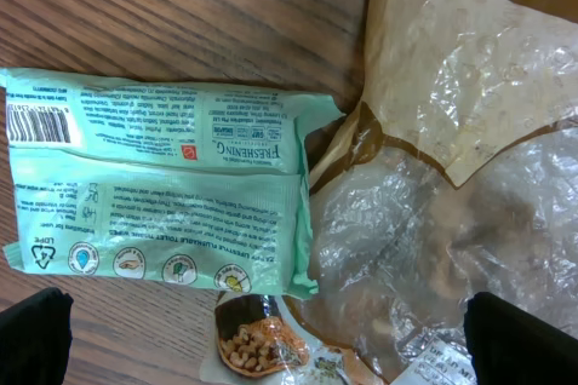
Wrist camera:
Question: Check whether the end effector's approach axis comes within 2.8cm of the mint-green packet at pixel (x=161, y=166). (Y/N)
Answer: N

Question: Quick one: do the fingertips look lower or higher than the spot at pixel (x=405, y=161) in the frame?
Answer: lower

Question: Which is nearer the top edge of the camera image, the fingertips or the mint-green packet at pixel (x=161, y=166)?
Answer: the mint-green packet at pixel (x=161, y=166)

